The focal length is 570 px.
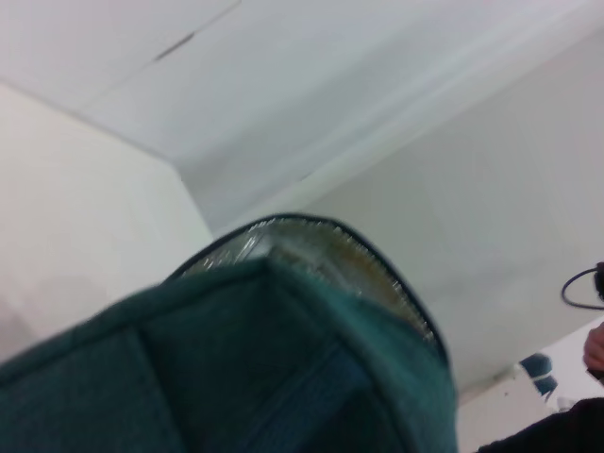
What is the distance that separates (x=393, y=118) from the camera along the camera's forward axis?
1187mm

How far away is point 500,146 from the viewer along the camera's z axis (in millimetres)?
1480

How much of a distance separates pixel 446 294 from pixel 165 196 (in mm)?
997

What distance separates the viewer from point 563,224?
1481 mm

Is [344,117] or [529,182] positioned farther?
[529,182]

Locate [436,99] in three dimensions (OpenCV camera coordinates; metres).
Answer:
(0.297, -0.276, 1.228)

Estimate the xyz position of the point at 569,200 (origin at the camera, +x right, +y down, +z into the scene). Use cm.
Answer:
(69.3, -7.2, 147.4)

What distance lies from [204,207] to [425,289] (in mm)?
698

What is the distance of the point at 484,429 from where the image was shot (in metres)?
1.536

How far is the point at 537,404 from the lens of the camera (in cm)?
153.5

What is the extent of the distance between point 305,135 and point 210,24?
1.515ft

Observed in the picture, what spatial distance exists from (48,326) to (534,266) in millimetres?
1366

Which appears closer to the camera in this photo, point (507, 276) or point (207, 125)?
point (207, 125)

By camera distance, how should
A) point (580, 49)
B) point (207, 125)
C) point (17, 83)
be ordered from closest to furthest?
point (17, 83)
point (207, 125)
point (580, 49)

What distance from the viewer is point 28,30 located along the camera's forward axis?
0.439 m

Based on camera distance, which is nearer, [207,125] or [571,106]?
[207,125]

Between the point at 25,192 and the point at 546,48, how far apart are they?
4.009ft

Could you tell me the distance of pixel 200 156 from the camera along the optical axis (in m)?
0.845

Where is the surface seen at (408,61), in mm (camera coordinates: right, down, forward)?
(178, -267, 921)

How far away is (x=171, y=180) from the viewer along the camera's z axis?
77.7cm

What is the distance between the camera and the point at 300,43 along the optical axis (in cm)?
68.0

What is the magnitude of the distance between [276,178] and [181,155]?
36.6 centimetres

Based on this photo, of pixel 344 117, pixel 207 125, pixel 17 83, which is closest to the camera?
pixel 17 83
